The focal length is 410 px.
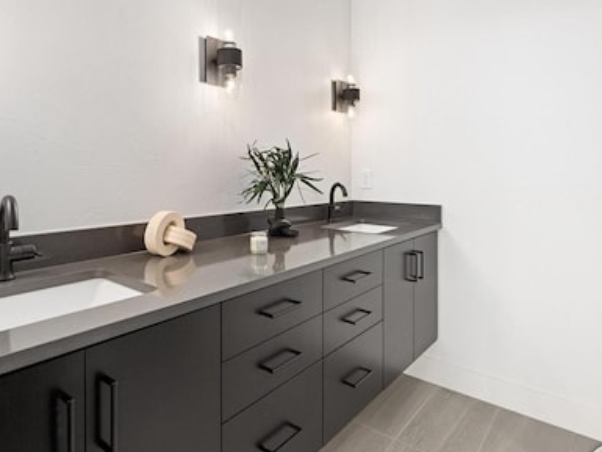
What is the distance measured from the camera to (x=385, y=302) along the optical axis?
6.41ft

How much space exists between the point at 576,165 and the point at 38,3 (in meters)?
2.37

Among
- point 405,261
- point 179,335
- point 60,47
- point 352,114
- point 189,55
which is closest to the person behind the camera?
point 179,335

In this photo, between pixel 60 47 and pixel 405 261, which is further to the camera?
pixel 405 261

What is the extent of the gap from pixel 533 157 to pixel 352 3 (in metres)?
1.55

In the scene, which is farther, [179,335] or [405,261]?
[405,261]

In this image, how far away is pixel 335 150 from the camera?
270cm

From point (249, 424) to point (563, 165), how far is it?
6.24 feet

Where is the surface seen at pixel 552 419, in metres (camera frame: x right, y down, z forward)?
(1.25, 0.95, 2.24)

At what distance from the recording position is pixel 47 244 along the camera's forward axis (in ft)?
4.26

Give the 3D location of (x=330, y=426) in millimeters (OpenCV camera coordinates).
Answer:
(102, 718, 1584)

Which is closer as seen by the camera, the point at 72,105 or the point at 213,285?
the point at 213,285

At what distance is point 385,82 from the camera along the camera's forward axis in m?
2.64

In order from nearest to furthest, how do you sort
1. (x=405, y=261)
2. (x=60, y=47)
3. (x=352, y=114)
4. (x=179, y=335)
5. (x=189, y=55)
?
(x=179, y=335) → (x=60, y=47) → (x=189, y=55) → (x=405, y=261) → (x=352, y=114)

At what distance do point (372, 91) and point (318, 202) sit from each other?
0.84m

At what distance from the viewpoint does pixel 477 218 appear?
2385mm

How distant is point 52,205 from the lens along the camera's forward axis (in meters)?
1.32

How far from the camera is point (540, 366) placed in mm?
2271

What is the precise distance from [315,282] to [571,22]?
1831 mm

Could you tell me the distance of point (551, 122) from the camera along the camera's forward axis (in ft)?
6.94

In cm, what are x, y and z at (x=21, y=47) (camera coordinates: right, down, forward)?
(-87, -55, 119)

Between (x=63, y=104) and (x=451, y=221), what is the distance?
2.07 metres

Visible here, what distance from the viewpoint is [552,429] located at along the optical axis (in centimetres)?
220
